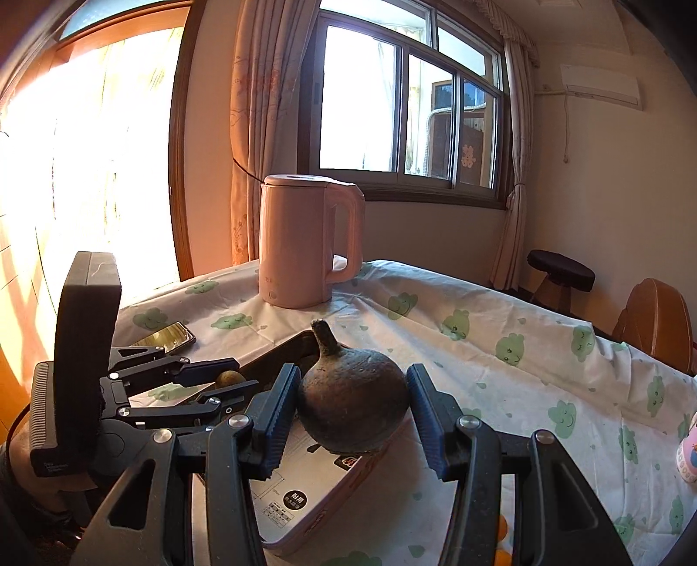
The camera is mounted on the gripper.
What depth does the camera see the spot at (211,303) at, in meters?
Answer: 0.425 m.
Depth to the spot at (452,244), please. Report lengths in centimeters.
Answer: 174.6 cm.
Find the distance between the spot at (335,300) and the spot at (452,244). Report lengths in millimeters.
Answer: 1517 mm.
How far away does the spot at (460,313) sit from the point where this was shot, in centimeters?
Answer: 38.3 cm.
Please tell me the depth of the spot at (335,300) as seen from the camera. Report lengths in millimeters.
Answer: 476 mm.
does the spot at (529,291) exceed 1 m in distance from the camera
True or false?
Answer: True.
